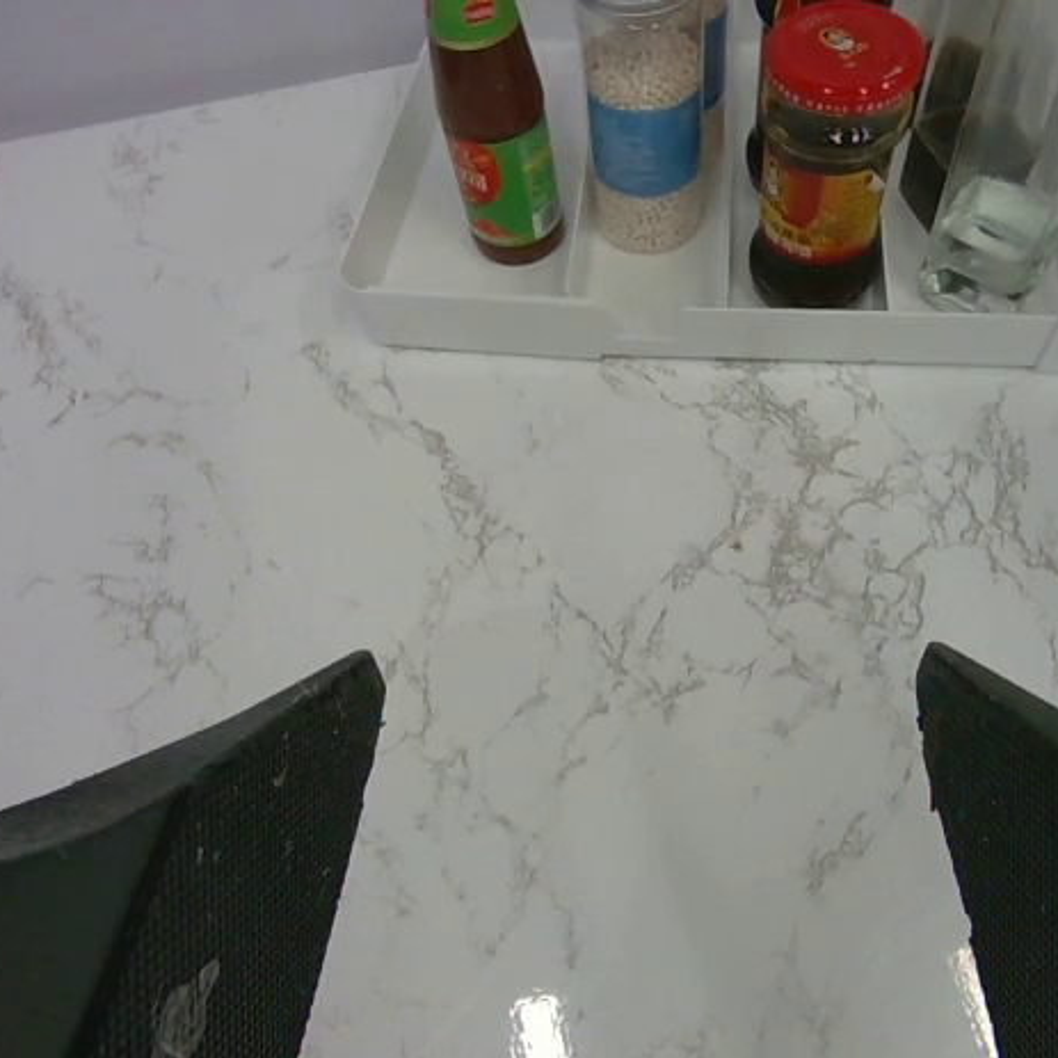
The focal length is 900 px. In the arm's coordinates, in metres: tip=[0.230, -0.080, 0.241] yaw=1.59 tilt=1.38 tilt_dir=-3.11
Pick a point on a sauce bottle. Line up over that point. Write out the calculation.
Sauce bottle: at (487, 81)
Where the gripper would land: (679, 879)
Error right in the image ~ -0.079 m
Error up in the image ~ 0.329 m
Image right, in the arm's axes = (cos(yaw), sin(yaw)) = (cos(1.59), sin(1.59)) = (-0.019, 1.000)
Image up, in the arm's axes = (-sin(yaw), cos(yaw)) = (-1.000, -0.019)
Move = error right * image right + error up * image up = -0.079 * (-0.019, 1.000) + 0.329 * (-1.000, -0.019) = (-0.327, -0.085) m
New position = tip + move = (0.230, -0.080) + (-0.327, -0.085) = (-0.097, -0.165) m
Distance to move = sqrt((-0.327)**2 + (-0.085)**2) = 0.338 m
Lined up to begin with (within 0.02 m)? 0.338 >= 0.02, so no
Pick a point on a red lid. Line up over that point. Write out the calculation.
Red lid: at (842, 55)
Where the gripper would land: (679, 879)
Error right in the image ~ 0.075 m
Error up in the image ~ 0.296 m
Image right, in the arm's axes = (cos(yaw), sin(yaw)) = (cos(1.59), sin(1.59)) = (-0.019, 1.000)
Image up, in the arm's axes = (-sin(yaw), cos(yaw)) = (-1.000, -0.019)
Move = error right * image right + error up * image up = 0.075 * (-0.019, 1.000) + 0.296 * (-1.000, -0.019) = (-0.297, 0.069) m
New position = tip + move = (0.230, -0.080) + (-0.297, 0.069) = (-0.067, -0.011) m
Distance to move = sqrt((-0.297)**2 + 0.069**2) = 0.305 m
Lined up to begin with (within 0.02 m)? 0.305 >= 0.02, so no
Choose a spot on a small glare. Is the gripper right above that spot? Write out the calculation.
Small glare: at (542, 1056)
Where the gripper would land: (679, 879)
Error right in the image ~ -0.052 m
Error up in the image ~ -0.062 m
Image right, in the arm's axes = (cos(yaw), sin(yaw)) = (cos(1.59), sin(1.59)) = (-0.019, 1.000)
Image up, in the arm's axes = (-sin(yaw), cos(yaw)) = (-1.000, -0.019)
Move = error right * image right + error up * image up = -0.052 * (-0.019, 1.000) + (-0.062) * (-1.000, -0.019) = (0.063, -0.051) m
New position = tip + move = (0.230, -0.080) + (0.063, -0.051) = (0.293, -0.131) m
Distance to move = sqrt(0.063**2 + (-0.051)**2) = 0.081 m
Lined up (within 0.02 m)? 0.081 >= 0.02, so no
